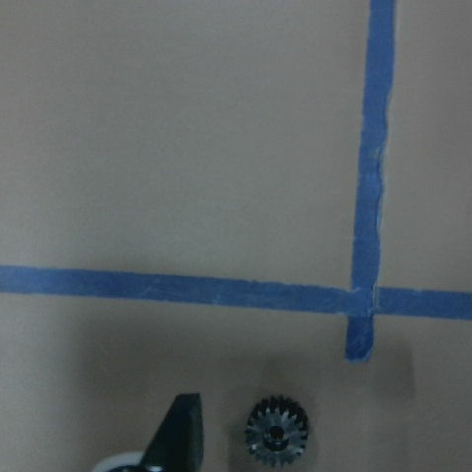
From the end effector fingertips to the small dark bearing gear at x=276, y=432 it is 0.024 m.
